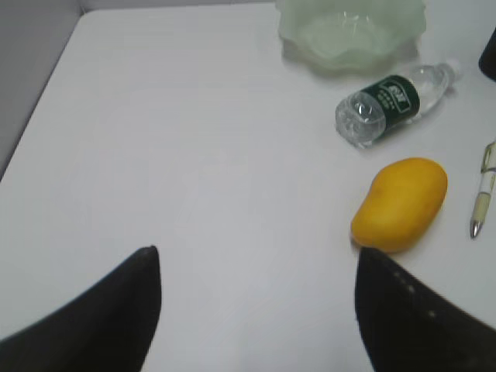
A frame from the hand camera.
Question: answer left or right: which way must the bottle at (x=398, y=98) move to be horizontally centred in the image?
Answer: left

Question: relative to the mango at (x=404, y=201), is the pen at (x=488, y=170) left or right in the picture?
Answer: right

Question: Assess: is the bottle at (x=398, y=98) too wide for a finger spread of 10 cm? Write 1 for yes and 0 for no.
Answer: 0

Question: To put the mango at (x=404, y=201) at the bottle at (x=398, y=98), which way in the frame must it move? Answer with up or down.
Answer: up

